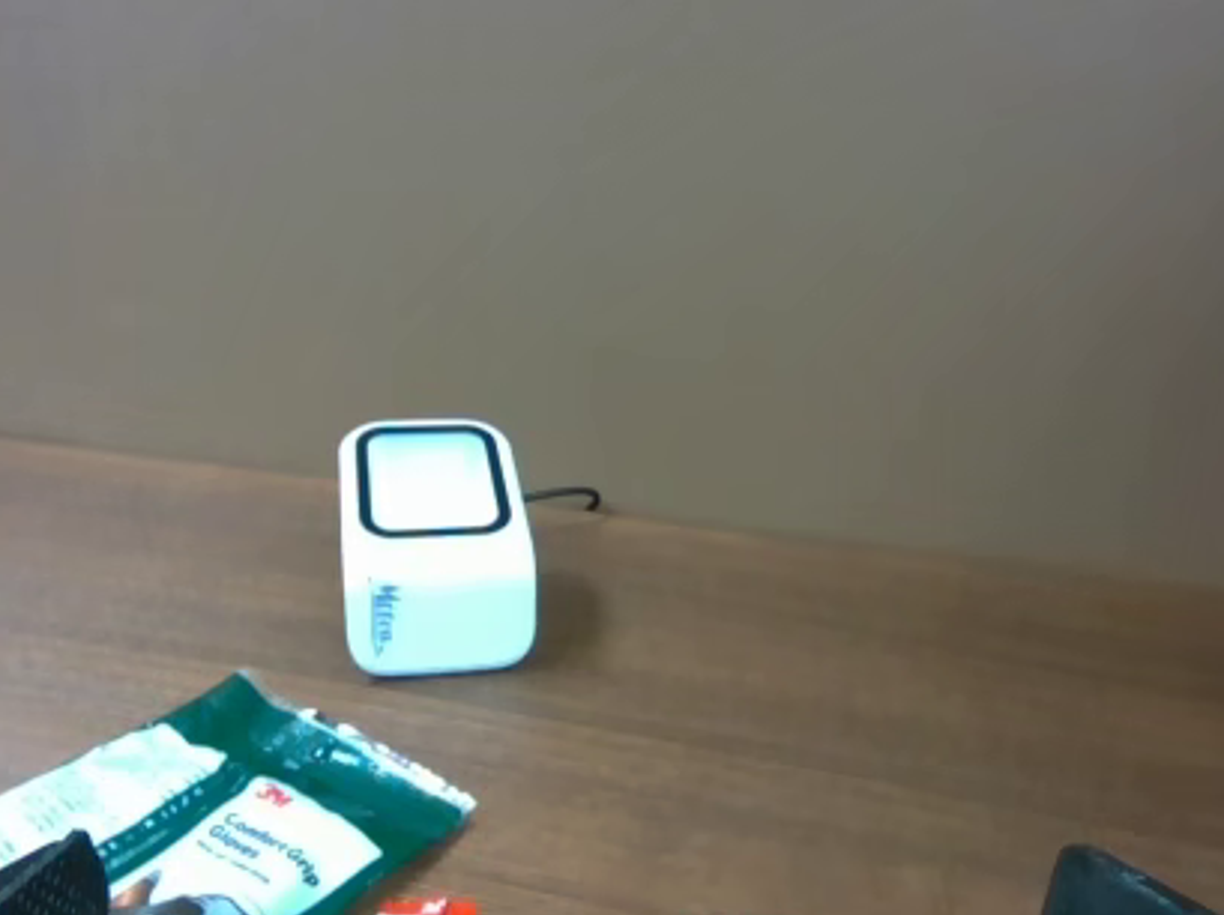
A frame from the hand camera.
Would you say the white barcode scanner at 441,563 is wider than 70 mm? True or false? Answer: True
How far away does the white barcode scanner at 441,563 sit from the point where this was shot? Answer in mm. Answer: 445 mm
